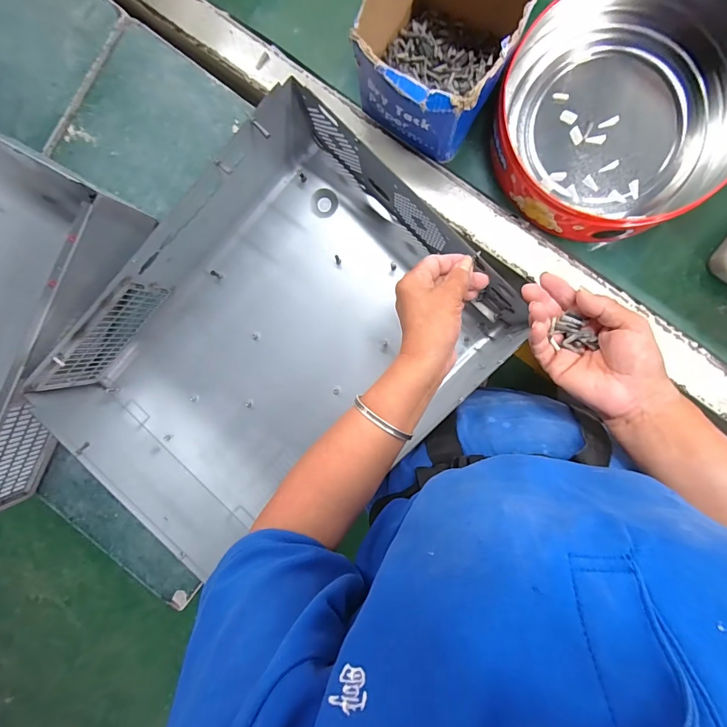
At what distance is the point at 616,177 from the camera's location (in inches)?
16.67

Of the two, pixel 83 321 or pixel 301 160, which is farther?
pixel 301 160

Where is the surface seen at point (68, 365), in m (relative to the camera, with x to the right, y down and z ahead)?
(-0.314, 0.002, 0.396)

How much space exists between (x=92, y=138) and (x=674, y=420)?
704 millimetres

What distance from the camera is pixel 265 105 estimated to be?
347 millimetres

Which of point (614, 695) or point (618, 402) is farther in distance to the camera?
point (618, 402)

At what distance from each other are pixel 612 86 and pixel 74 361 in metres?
0.67

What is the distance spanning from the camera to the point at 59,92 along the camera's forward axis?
488mm

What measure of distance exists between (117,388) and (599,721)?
1.819ft

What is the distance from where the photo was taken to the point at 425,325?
0.974ft

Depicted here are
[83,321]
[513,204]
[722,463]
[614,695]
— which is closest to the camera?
[614,695]

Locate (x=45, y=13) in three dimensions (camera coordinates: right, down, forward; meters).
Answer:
(-0.403, -0.443, 0.477)

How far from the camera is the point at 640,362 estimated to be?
0.907ft

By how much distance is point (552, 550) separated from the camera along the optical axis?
172 millimetres

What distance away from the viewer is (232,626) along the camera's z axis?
0.690 ft

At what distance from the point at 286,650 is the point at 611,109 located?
577 millimetres

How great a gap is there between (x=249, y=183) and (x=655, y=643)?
47.7cm

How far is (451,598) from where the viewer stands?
16.0cm

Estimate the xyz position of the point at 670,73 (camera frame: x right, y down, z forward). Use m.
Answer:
(0.337, -0.318, 0.408)

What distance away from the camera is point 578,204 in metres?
0.43

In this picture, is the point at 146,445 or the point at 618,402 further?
the point at 146,445

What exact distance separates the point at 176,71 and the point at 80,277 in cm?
28.4

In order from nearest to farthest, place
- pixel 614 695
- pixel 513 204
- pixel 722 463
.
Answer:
pixel 614 695
pixel 722 463
pixel 513 204
